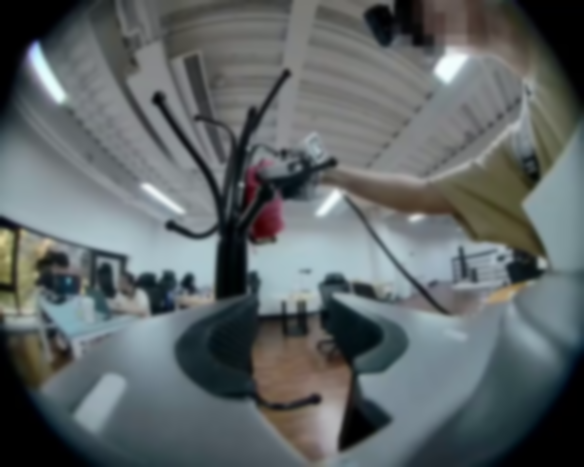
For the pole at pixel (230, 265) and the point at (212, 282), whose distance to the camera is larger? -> the point at (212, 282)
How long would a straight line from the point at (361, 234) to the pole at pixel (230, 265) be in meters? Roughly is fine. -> 4.1 m
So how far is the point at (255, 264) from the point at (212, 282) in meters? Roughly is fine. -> 1.2 m
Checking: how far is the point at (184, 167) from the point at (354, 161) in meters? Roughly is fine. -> 2.7 m
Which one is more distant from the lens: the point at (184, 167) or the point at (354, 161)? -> the point at (354, 161)
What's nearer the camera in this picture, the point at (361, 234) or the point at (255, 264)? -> the point at (255, 264)
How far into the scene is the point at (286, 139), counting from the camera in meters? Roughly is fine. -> 1.4 m
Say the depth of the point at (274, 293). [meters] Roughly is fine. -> 3.0 m
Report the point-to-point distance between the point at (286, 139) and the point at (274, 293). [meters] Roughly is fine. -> 3.0 m
